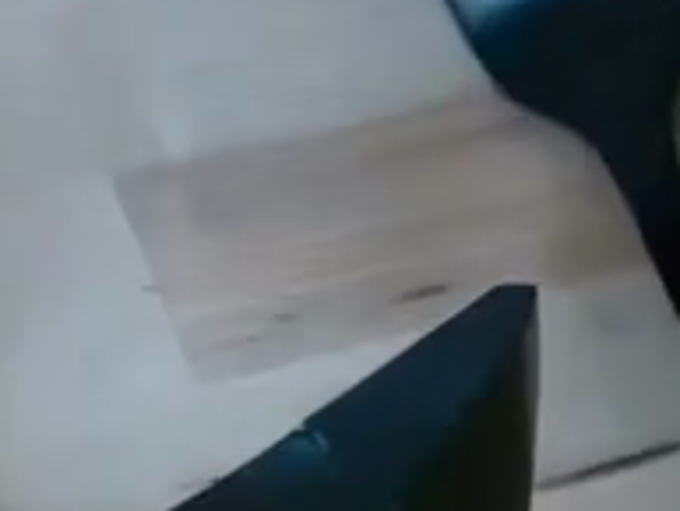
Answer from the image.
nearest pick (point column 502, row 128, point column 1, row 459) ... point column 502, row 128
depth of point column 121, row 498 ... 134 millimeters
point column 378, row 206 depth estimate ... 112 millimeters
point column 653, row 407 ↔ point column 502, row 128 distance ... 30 millimeters
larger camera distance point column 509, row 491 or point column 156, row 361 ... point column 156, row 361
